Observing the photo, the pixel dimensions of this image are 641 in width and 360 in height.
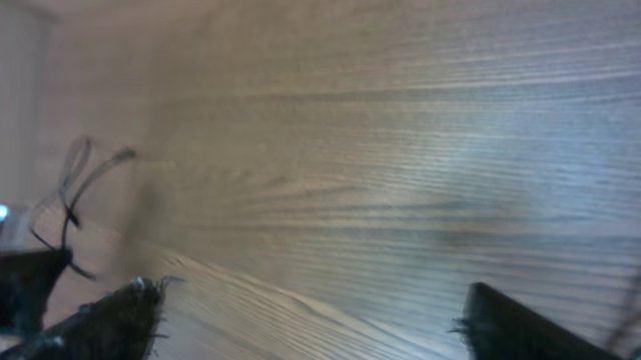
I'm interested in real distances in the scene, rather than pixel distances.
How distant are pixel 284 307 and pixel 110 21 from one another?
0.564m

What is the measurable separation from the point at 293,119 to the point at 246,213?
12.2 cm

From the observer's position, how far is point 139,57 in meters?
0.507

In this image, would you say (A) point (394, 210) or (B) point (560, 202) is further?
(A) point (394, 210)

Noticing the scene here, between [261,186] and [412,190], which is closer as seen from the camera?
[412,190]

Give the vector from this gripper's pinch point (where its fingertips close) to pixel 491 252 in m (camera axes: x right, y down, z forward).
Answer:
(0.135, 0.023, 0.157)

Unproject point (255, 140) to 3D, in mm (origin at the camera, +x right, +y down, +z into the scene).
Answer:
(-72, -44, 378)

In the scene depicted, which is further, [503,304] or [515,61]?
[515,61]

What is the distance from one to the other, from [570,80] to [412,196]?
0.467 feet

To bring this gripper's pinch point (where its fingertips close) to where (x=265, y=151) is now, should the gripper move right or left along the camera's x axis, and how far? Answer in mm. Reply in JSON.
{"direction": "left", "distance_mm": 58}

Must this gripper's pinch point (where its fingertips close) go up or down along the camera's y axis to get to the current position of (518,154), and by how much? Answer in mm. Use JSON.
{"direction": "up", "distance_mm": 53}

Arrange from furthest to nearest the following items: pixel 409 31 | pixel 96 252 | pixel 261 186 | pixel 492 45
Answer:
pixel 96 252 > pixel 261 186 > pixel 409 31 > pixel 492 45

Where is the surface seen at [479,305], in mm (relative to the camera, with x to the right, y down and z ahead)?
(45, 35, 89)

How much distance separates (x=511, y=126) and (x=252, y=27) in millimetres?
303

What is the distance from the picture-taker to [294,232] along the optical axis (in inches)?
13.52

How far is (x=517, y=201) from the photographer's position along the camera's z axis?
0.245 meters

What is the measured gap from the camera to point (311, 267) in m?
0.331

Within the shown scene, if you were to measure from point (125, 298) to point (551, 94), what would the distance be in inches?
11.29

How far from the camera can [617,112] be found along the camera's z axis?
219 millimetres

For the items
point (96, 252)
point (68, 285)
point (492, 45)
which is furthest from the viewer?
point (68, 285)

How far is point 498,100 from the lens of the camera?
0.838 feet

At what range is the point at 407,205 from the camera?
28.7 cm

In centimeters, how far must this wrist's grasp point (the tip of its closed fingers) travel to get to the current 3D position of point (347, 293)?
23.0

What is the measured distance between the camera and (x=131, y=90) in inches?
20.21

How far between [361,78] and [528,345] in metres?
0.280

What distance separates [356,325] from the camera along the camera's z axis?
30.4 centimetres

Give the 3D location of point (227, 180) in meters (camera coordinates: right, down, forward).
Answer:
(-0.109, 0.003, 0.396)
